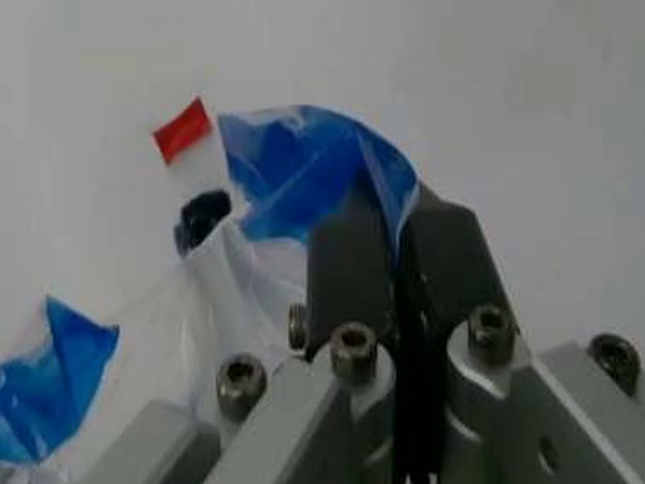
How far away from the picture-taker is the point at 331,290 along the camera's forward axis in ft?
0.342

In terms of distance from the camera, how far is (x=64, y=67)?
484mm

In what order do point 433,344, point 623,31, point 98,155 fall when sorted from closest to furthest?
point 433,344, point 623,31, point 98,155

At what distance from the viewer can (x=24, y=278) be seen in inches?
20.61

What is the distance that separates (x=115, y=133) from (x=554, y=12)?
37.0cm

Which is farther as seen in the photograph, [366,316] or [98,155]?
[98,155]

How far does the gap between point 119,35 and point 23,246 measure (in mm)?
178

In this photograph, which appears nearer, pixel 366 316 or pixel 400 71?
pixel 366 316

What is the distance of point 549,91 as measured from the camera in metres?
0.423

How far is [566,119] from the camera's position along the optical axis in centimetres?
42.4

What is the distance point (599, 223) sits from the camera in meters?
0.431

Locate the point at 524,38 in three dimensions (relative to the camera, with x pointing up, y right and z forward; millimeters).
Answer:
(117, 154, 420)

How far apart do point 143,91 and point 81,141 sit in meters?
0.069

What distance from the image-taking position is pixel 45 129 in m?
0.496

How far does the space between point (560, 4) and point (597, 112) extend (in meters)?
0.068

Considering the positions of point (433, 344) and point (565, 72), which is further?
point (565, 72)

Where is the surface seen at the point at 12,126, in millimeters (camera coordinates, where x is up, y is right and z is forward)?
(80, -283, 501)

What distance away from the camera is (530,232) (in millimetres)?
441

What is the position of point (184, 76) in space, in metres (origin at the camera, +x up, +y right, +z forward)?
(0.106, -0.118, 0.468)

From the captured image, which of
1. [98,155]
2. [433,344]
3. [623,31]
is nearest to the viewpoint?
[433,344]

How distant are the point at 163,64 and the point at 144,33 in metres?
0.026

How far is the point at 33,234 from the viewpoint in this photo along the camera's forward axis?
514mm

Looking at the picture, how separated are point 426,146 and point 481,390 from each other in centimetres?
36.8
